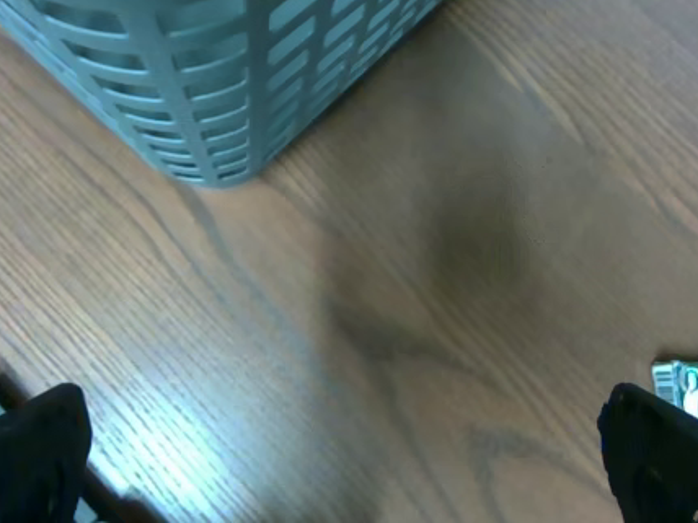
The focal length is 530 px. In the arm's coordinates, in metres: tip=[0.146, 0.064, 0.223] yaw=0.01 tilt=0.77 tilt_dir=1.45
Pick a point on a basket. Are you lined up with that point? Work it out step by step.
Basket: pixel (204, 35)
Spot straight below the gripper: (287, 404)
Error right in the picture ~ -0.038 m
Error up in the picture ~ 0.109 m
Picture right, in the arm's axes = (cos(yaw), sin(yaw)) = (cos(0.01), sin(0.01)) = (1.000, 0.010)
Picture up, in the arm's axes = (-sin(yaw), cos(yaw)) = (-0.010, 1.000)
Move = error right * picture right + error up * picture up = -0.038 * (1.000, 0.010) + 0.109 * (-0.010, 1.000) = (-0.039, 0.109) m
New position = tip + move = (0.146, 0.064) + (-0.039, 0.109) = (0.107, 0.173) m
Distance to move = sqrt((-0.039)**2 + 0.109**2) = 0.116 m
Lined up (within 0.02 m)? 0.116 >= 0.02, so no
